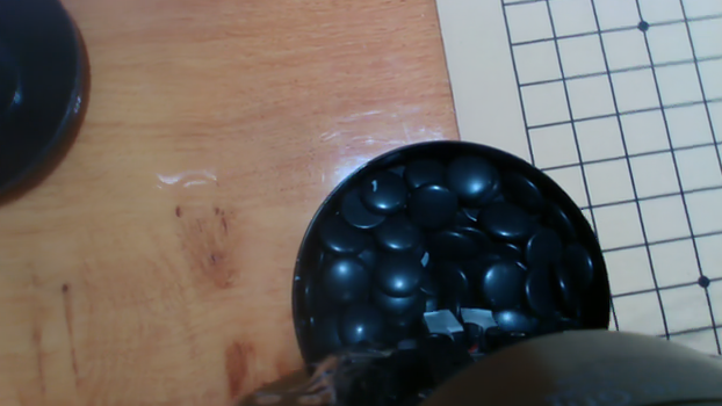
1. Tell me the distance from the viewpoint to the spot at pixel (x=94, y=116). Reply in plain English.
Depth: 271mm.
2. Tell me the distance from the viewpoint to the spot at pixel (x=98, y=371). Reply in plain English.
Depth: 256mm.
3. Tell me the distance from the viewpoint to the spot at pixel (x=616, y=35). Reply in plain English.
Depth: 276mm.
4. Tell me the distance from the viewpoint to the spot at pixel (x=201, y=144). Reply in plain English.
Depth: 270mm.
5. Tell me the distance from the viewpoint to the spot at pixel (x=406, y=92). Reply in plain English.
Depth: 274mm.
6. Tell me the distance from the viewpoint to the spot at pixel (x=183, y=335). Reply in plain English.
Depth: 259mm.
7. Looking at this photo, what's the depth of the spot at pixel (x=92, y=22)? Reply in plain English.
278mm from the camera.
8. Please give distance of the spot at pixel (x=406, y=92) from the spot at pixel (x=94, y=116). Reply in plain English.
Best guess: 160mm.
